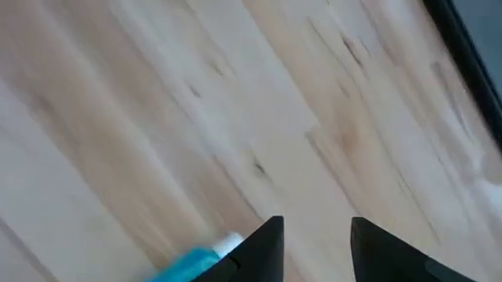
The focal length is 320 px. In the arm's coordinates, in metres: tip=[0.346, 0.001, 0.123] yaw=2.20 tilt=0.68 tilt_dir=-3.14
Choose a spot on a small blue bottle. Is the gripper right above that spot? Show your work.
Small blue bottle: pixel (196, 262)
Going straight down, the gripper lands at: (221, 230)
Error right in the picture ≈ -0.020 m
Error up in the picture ≈ -0.021 m
Picture right, in the arm's axes = (cos(yaw), sin(yaw)) = (cos(2.20), sin(2.20)) = (-0.589, 0.808)
Picture up, in the arm's axes = (-sin(yaw), cos(yaw)) = (-0.808, -0.589)
Move = error right * picture right + error up * picture up = -0.020 * (-0.589, 0.808) + (-0.021) * (-0.808, -0.589) = (0.029, -0.004) m
New position = tip + move = (0.346, 0.001) + (0.029, -0.004) = (0.375, -0.003) m
Length of the move = sqrt(0.029^2 + (-0.004)^2) = 0.029 m
Lined up (within 0.02 m)? 0.029 >= 0.02, so no
